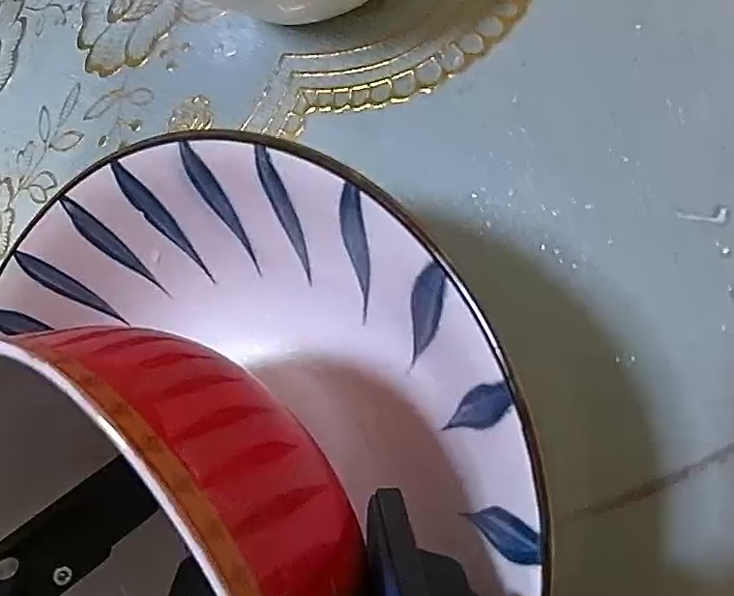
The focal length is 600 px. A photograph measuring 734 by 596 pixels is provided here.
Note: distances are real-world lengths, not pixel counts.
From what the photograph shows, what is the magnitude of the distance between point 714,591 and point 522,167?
4.66 inches

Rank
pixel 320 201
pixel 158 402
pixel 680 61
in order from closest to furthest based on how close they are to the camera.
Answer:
pixel 158 402, pixel 320 201, pixel 680 61

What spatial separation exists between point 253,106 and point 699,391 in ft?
0.521

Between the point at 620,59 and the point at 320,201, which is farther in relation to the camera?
the point at 620,59

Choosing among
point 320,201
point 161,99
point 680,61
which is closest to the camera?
point 320,201

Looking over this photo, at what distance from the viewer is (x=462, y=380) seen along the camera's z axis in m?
0.102

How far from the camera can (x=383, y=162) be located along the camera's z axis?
168mm

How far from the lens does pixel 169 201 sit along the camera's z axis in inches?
5.49

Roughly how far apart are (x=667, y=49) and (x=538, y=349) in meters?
0.090

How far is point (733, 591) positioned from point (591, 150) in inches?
4.59

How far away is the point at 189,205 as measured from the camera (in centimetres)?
13.9

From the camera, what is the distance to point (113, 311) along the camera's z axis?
16.6 centimetres

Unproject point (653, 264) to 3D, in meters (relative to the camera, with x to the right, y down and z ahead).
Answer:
(0.070, -0.009, 0.133)

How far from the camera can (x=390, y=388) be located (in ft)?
0.453

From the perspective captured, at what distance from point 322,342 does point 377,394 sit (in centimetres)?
2.0

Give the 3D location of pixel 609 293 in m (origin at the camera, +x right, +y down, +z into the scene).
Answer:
(0.059, -0.002, 0.137)

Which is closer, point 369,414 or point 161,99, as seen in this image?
point 369,414

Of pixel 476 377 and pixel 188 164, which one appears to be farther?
pixel 188 164

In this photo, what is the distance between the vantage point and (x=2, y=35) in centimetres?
28.8

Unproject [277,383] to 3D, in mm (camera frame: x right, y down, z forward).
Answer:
(-24, 23, 159)

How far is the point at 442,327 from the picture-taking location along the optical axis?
0.103 metres

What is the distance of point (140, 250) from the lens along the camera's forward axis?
15.4 centimetres

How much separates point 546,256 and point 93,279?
0.124 m
